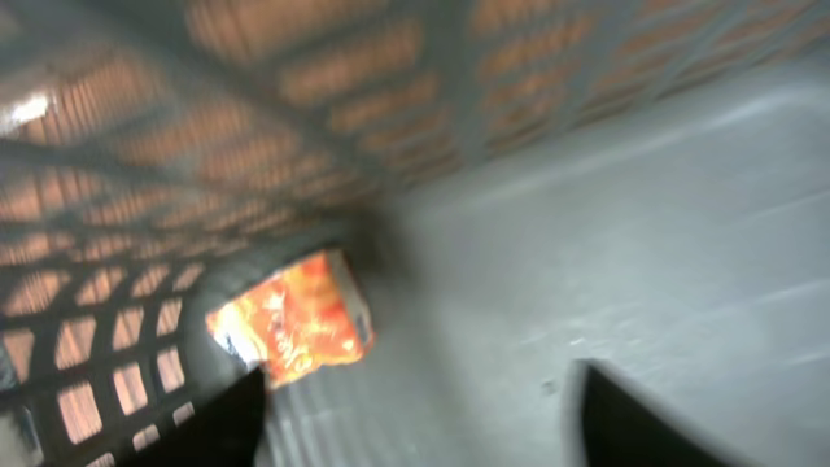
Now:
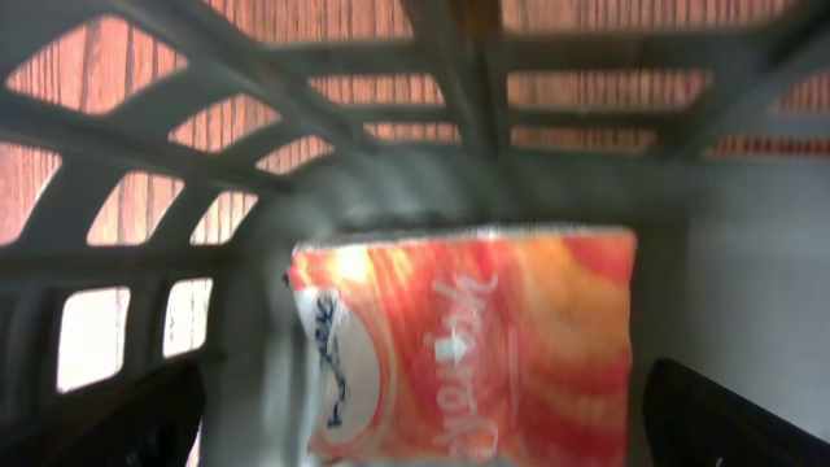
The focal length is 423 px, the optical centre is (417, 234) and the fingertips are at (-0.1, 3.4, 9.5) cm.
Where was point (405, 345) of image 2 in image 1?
[260, 334]
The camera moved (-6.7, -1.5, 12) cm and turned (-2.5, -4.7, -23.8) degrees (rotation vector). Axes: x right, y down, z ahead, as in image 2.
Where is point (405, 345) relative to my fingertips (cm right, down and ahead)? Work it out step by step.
Match in image 1: (260, 334)
Lens distortion: small
Corrected for the turn = (260, 334) rotated by (2.5, 4.7, 23.8) degrees = (276, 250)
Parallax in x = 276 - 405 = -129 px
Pixels from centre = 276 - 417 = -141 px
Depth = (focal length · move right - pixels from centre · move ahead) / parallax = (423 · (-6.7) - (-141) · 12) / (-129) = (-2834.1 - (-1692)) / (-129) = -1142.1 / (-129) = 8.9 cm
Right of the camera = (x - centre x) · depth / focal length = (405 - 417) · 8.9 / 423 = -0.3 cm
Down from the camera = (y - centre y) · depth / focal length = (345 - 234) · 8.9 / 423 = 2.3 cm
From the fingertips = (right, down, depth) - fingertips = (-0.3, 2.3, 8.9) - (-0.1, 3.4, 9.5) = (-0.2, -1.1, -0.6) cm
Between the fingers? maybe
